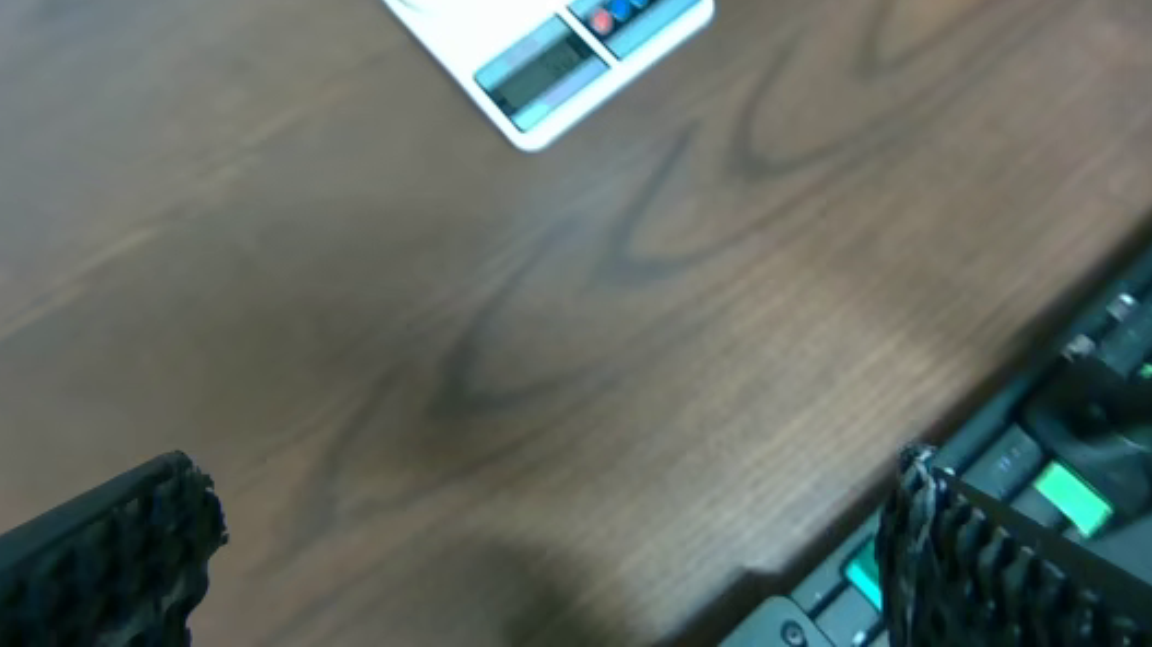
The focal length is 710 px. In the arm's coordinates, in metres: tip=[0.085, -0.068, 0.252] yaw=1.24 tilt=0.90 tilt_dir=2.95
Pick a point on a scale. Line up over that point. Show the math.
Scale: at (549, 14)
Going straight down, the gripper lands at: (650, 560)
Gap right in the image ≈ -0.044 m
Gap up in the image ≈ 0.309 m
Image right, in the arm's axes = (cos(yaw), sin(yaw)) = (cos(1.24), sin(1.24)) = (0.325, 0.946)
Image up, in the arm's axes = (-sin(yaw), cos(yaw)) = (-0.946, 0.325)
Move = gap right × image right + gap up × image up = -0.044 × (0.325, 0.946) + 0.309 × (-0.946, 0.325) = (-0.307, 0.059) m
New position = tip + move = (0.085, -0.068) + (-0.307, 0.059) = (-0.222, -0.009) m
Length of the move = √((-0.307)² + 0.059²) = 0.313 m
Lined up to begin with (within 0.02 m)? 0.313 ≥ 0.02, so no
